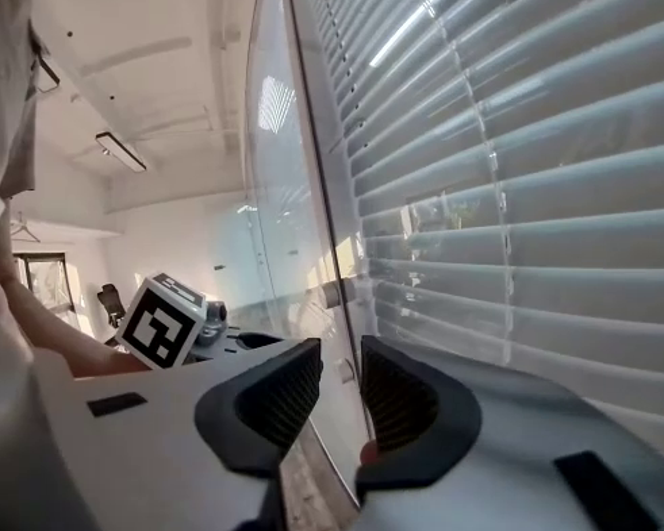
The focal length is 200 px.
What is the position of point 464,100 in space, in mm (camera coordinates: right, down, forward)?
(76, -92, 80)

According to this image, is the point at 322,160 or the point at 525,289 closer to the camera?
the point at 525,289

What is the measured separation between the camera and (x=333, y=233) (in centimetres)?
22.6

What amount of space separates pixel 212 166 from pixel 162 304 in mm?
4831

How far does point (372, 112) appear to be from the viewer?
0.152m

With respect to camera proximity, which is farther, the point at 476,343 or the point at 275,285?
the point at 275,285

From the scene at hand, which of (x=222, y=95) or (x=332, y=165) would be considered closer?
(x=332, y=165)

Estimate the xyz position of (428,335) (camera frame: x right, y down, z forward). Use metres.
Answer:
(0.081, 0.062, 0.163)

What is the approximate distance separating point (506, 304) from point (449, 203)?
71 mm

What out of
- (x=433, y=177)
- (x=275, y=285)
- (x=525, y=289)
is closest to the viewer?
(x=525, y=289)

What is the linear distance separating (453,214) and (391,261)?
0.079m

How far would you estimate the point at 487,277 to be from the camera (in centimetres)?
10.3

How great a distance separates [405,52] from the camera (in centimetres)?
9.7

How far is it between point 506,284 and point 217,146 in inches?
193.58

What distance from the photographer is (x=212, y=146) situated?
3.480 metres

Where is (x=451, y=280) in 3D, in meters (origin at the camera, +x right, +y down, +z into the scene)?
(0.081, 0.012, 0.129)

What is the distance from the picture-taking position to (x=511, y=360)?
9.7cm

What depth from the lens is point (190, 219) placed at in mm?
3654

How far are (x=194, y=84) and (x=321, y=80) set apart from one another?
3.171 metres

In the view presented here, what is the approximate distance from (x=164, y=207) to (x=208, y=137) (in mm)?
1709

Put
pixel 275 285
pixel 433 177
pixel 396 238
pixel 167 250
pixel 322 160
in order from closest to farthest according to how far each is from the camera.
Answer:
pixel 433 177
pixel 396 238
pixel 322 160
pixel 275 285
pixel 167 250

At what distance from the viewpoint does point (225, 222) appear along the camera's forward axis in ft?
12.869

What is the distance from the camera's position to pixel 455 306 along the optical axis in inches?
5.15
